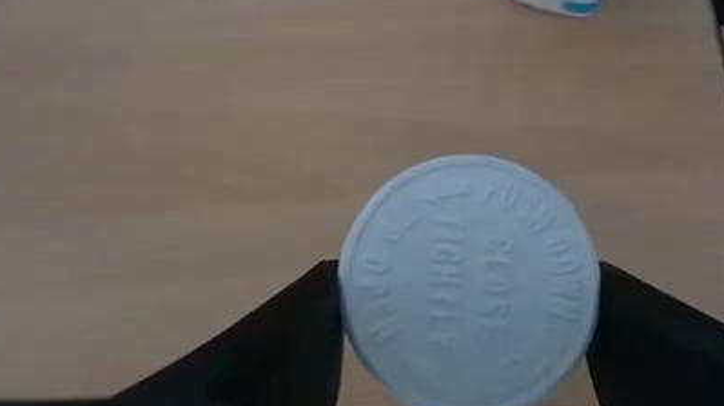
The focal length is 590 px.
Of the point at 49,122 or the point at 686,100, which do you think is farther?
the point at 49,122

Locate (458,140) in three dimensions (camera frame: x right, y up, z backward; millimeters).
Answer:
(33, 21, -196)

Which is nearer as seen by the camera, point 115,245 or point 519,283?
point 519,283

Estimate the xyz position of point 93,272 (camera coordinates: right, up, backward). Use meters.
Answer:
(-0.092, -0.024, -0.212)

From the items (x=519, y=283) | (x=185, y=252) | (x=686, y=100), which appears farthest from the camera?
(x=185, y=252)

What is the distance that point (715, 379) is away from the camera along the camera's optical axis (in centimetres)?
6.3

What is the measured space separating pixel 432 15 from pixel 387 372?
0.146m

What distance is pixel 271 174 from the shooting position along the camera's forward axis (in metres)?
0.206

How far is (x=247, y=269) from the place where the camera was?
20.1 cm

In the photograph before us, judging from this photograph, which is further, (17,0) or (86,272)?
(17,0)

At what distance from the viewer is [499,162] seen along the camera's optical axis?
0.098 m

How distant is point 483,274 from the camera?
0.096 meters

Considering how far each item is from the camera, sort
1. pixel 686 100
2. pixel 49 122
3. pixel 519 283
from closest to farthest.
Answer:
pixel 519 283 → pixel 686 100 → pixel 49 122

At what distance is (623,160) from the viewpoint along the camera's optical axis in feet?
0.603

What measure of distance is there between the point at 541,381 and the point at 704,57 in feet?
0.485

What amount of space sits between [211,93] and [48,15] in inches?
3.06

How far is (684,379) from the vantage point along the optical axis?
0.069 meters

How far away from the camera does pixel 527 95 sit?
19.4 cm

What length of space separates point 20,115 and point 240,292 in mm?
112

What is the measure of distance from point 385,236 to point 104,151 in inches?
6.18

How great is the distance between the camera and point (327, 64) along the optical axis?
210mm

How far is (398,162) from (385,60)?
3.8cm

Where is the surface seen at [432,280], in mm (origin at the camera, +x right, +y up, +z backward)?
(12, -13, -97)
